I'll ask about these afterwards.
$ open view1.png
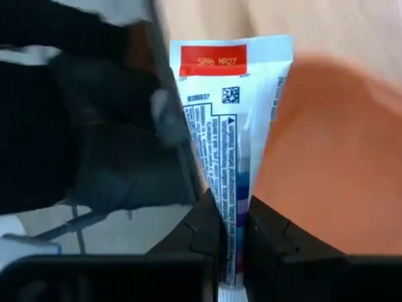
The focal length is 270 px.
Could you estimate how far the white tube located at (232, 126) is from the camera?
About 2.9 in
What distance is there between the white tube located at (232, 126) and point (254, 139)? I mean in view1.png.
About 0.3 in
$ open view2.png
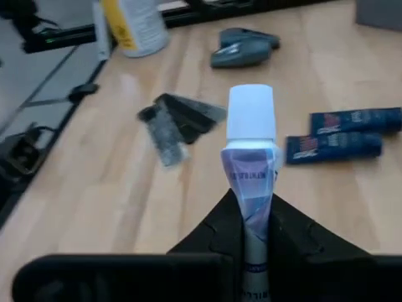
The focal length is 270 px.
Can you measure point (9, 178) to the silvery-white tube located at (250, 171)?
About 16.0 in
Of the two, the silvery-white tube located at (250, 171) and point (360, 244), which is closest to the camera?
The silvery-white tube located at (250, 171)
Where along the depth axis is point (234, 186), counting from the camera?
About 3.4 in
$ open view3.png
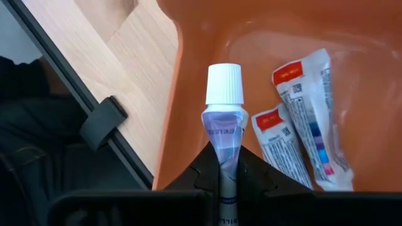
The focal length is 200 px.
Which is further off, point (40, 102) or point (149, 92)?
Point (40, 102)
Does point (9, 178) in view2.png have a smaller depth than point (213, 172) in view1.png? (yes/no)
No
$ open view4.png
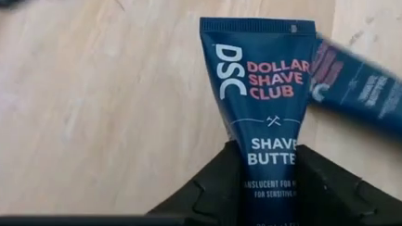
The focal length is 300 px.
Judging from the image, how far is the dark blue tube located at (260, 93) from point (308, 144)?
About 2.9 in
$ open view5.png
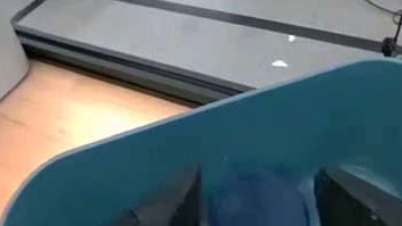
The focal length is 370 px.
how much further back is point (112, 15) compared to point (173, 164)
About 67.7 in
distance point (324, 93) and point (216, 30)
About 60.6 in
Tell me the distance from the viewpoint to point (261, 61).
About 59.1 in
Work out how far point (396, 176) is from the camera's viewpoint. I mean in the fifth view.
About 7.6 in
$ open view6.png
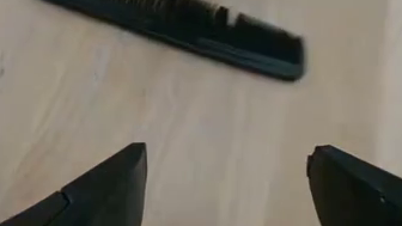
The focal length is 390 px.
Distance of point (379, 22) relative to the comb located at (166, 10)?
About 4.8 in
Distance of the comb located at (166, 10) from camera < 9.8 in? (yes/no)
Yes
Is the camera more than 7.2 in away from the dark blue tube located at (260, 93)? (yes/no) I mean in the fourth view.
No
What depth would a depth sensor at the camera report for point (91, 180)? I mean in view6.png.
About 3.1 in
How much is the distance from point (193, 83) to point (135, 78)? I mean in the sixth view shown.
About 1.0 in
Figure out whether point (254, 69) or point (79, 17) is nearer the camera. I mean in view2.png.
Point (254, 69)
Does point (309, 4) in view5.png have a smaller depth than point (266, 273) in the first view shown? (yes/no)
No
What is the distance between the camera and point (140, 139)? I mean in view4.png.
About 6.2 in
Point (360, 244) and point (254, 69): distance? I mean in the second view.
About 12.9 in
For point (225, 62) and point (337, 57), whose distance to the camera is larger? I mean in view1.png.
Point (337, 57)
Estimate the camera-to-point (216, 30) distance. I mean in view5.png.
About 66.0 in
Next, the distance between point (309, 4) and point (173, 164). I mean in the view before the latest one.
About 66.6 in
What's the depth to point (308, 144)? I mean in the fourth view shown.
About 6.1 in
